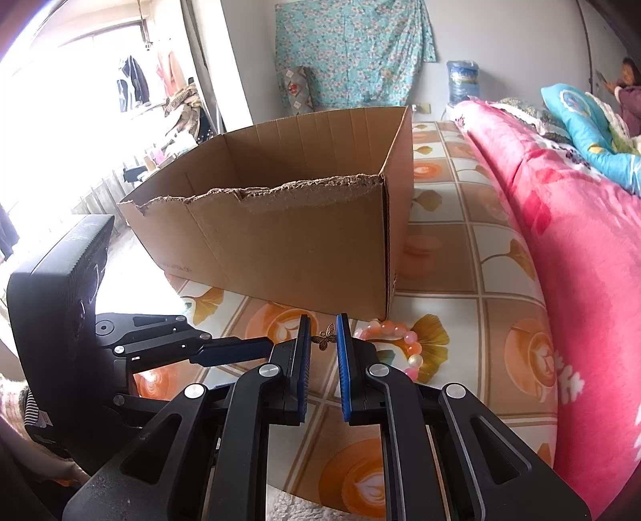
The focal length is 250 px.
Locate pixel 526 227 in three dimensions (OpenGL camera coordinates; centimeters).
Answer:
(26.4, 4.8, -24.5)

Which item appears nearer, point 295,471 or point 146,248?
point 295,471

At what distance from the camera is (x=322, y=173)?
1.107 ft

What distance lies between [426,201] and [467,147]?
0.799ft

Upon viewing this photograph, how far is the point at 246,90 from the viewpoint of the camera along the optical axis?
1.414 m

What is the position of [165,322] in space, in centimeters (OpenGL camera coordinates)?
(-11.3, -4.1, -14.2)

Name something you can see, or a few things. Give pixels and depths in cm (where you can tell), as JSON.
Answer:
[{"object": "pink quilt", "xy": [561, 240]}, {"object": "pink bead bracelet", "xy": [400, 339]}, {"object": "box", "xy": [301, 240], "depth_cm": 13.7}, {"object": "little bronze butterfly charm", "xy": [325, 336]}]

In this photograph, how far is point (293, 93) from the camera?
5.393 ft

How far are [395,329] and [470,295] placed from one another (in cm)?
6.7

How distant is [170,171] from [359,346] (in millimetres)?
323

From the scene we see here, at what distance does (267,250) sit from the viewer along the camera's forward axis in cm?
15.5

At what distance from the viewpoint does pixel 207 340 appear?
140 mm

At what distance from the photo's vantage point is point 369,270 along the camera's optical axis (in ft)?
0.446

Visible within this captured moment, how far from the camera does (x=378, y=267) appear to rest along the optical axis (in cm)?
13.2

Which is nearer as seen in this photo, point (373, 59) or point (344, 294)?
point (344, 294)

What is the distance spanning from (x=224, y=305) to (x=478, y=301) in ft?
0.713

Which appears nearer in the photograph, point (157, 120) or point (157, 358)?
point (157, 358)

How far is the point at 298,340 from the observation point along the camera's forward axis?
0.096 m
